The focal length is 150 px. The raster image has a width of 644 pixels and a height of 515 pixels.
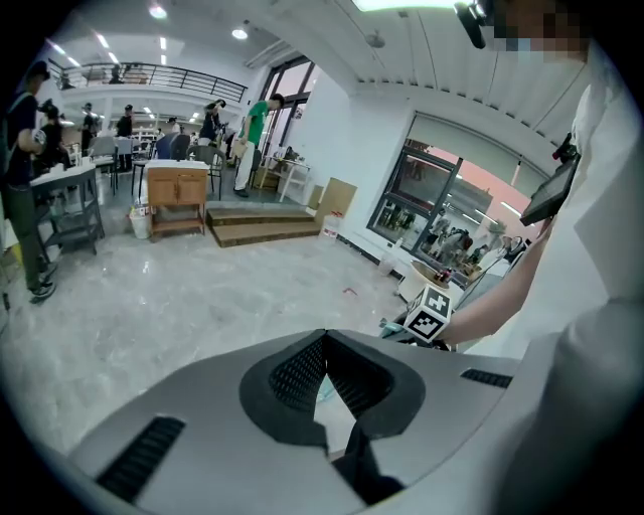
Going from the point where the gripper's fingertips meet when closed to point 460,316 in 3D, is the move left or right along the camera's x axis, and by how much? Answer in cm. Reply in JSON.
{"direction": "right", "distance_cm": 24.5}

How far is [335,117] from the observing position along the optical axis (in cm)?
232.0

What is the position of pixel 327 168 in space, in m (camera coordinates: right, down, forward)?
(0.080, -1.702, 2.657)

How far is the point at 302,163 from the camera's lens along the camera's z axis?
2.416 metres

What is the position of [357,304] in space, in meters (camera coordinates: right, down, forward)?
(0.341, 0.463, 1.457)

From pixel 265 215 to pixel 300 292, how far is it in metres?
1.294

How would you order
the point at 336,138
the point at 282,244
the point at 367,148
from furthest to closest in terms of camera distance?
the point at 336,138 > the point at 367,148 > the point at 282,244

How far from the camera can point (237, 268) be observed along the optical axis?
4.217ft

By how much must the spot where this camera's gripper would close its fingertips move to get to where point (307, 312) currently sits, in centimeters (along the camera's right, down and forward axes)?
(-13.4, 38.2, 105.9)

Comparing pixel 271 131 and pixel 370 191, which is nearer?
pixel 370 191

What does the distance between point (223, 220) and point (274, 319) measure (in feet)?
4.334

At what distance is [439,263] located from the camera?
2.095 metres

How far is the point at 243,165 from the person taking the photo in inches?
77.95

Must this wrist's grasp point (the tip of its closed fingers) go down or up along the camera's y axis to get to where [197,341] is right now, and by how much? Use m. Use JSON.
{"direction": "down", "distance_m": 0.427}

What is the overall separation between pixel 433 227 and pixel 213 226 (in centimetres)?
303.3

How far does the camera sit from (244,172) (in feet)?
6.729

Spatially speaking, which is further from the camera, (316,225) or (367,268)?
(316,225)

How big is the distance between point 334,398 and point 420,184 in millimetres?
2847

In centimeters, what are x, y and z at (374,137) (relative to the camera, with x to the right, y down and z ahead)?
(84.5, -198.3, 205.0)

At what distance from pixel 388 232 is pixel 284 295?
82.46 inches

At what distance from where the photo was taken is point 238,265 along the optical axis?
4.335 feet

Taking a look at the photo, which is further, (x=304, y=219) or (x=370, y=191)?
(x=304, y=219)

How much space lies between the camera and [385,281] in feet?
6.775

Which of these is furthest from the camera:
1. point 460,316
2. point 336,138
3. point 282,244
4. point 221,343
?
point 336,138

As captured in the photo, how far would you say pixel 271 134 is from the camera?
389.4 cm

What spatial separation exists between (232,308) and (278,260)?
0.759 m

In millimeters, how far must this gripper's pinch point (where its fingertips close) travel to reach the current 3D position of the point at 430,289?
256
